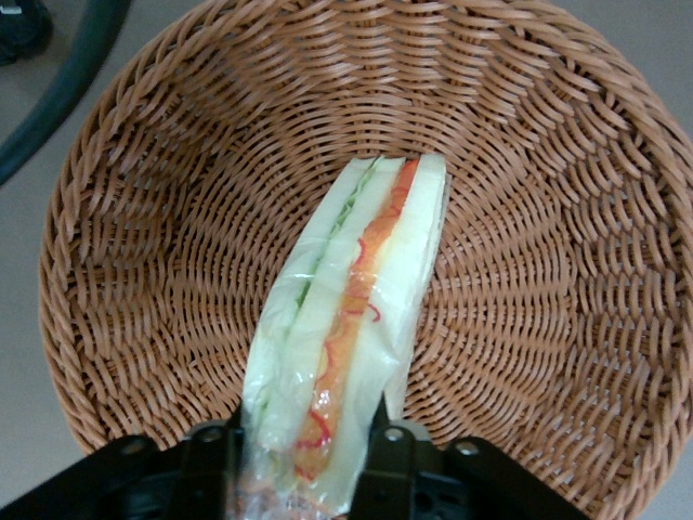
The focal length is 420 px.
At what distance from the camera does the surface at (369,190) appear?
17.8 centimeters
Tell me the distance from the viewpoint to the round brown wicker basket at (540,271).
21.1 centimeters
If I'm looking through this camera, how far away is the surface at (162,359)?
22.5 centimeters
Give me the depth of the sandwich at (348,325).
13.6 centimeters
